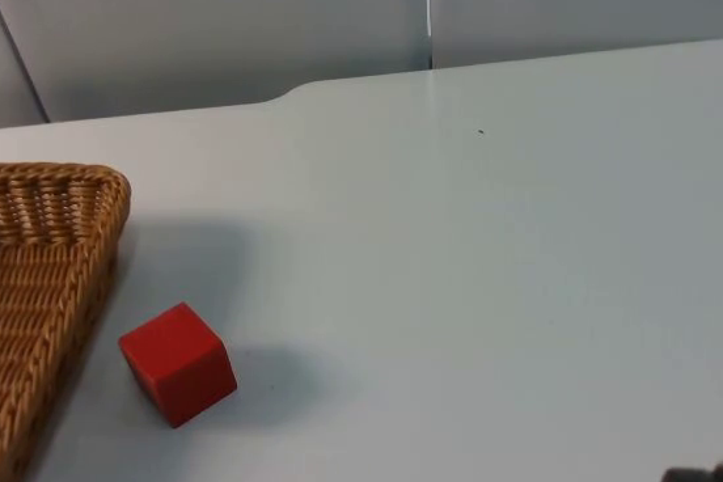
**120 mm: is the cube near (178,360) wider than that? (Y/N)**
N

